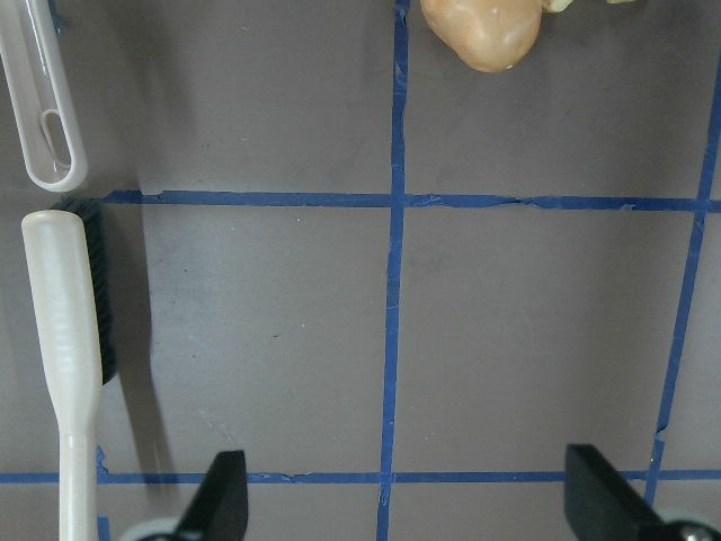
**Operator check: the brush handle seen at <53, 233> left or right of TCP?**
left

**How far forward until the jaws are level with the brush handle seen at <53, 233>?**
roughly 19.3cm

